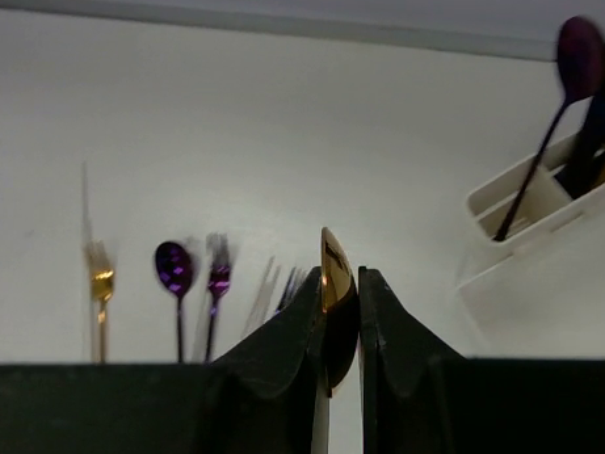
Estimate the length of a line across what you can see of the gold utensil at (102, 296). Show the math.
Real size ≈ 11.6 cm
Edge pixels: (98, 241), (106, 352)
Size in pixels = √((106 - 98)² + (352 - 241)²) = 111 px
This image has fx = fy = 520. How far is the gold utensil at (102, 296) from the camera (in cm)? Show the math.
Distance from the camera = focal length × real size / size in pixels = 520 × 11.6 / 111 = 54.3 cm
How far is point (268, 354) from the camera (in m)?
0.083
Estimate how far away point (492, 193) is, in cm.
36.8
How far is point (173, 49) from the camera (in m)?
0.615
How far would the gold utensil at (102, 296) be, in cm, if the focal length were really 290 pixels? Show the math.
Distance from the camera = focal length × real size / size in pixels = 290 × 11.6 / 111 = 30.3 cm
